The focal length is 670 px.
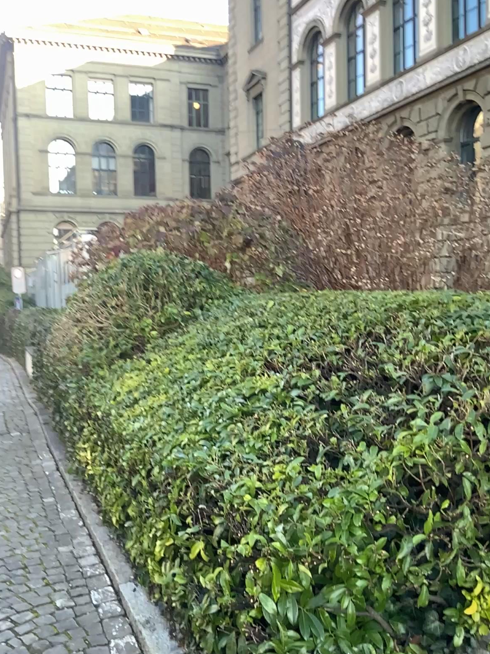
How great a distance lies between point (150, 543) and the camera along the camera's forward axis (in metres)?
3.25

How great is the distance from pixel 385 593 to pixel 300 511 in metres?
0.36

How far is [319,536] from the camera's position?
2122mm

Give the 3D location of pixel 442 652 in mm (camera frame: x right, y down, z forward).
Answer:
(671, 1111, 2289)

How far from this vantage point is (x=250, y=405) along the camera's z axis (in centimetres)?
326

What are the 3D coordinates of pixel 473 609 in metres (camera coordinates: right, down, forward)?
(0.76, 0.93, 2.23)

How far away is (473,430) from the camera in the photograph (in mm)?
2374

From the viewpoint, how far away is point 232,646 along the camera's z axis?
7.91 ft

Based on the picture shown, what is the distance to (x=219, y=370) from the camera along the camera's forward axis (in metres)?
4.03

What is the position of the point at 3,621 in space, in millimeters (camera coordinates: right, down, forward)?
(-1182, 1441, 3219)

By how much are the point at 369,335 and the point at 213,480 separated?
124cm

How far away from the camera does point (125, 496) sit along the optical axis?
3860 mm

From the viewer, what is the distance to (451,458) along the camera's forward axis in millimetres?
2351

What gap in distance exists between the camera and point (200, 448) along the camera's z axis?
3.05m

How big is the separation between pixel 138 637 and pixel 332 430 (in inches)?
53.1

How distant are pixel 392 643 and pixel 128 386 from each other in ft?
9.88

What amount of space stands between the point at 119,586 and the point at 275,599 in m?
1.64
